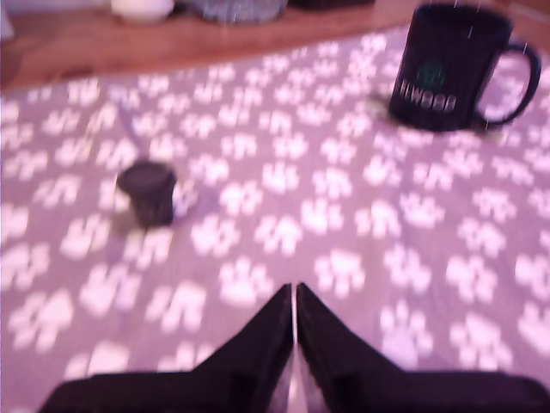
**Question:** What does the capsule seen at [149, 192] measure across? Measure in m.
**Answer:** 0.031 m

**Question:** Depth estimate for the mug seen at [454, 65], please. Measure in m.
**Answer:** 0.323 m

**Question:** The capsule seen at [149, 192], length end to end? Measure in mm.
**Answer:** 45 mm

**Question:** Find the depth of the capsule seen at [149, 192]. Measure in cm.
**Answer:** 23.2 cm

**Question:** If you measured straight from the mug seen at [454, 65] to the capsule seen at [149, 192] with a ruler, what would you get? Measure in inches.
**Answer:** 10.3 in

